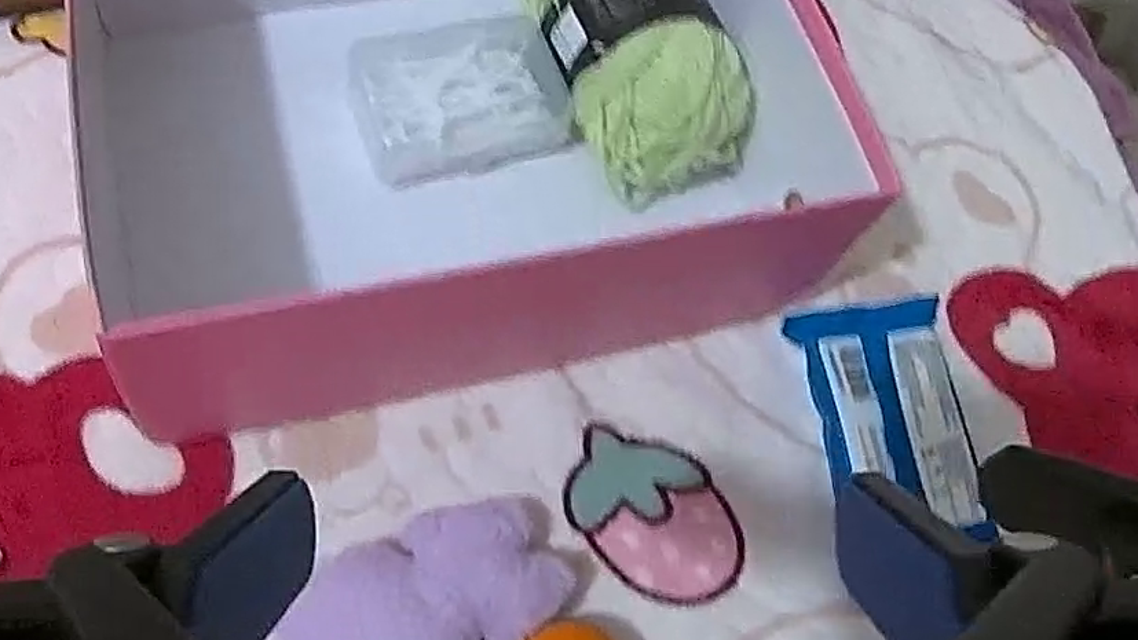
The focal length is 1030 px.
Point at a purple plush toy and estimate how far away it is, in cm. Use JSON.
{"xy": [419, 633], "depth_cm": 33.1}
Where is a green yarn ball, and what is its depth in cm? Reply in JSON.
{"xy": [652, 69], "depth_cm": 42.8}
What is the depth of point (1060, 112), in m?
0.563
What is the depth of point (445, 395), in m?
0.413
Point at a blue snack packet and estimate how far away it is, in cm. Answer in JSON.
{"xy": [893, 413], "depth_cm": 43.5}
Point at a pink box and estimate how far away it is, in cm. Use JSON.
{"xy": [501, 303], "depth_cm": 34.2}
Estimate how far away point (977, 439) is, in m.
0.449
